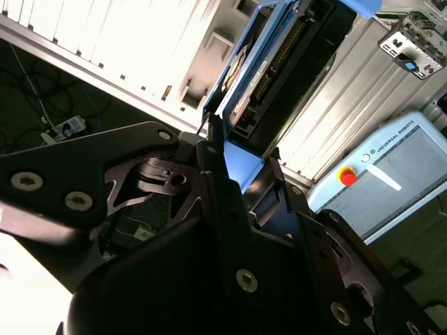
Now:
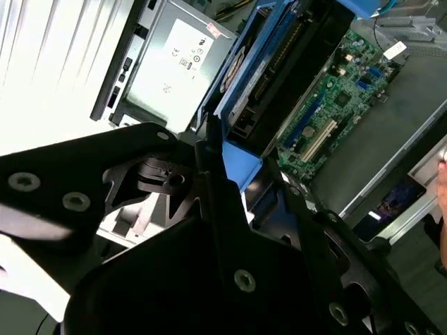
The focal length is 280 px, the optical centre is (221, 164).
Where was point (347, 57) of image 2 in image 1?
out of view
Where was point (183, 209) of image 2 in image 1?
on the gripper
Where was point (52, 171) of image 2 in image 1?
on the gripper
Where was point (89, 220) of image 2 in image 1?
on the gripper
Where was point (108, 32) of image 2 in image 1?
out of view
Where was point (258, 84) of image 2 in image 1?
moved
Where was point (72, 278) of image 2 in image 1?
on the gripper
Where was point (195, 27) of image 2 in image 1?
out of view
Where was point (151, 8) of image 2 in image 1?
out of view
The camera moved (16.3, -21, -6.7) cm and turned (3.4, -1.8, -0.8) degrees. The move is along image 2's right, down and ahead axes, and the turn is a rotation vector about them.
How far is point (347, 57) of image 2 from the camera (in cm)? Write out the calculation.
In image 1: out of view, so can't triangulate
Depth ≈ 40.9 cm
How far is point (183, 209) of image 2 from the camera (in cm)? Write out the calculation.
In image 1: it moves with the camera, so can't triangulate
Depth ≈ 10.0 cm
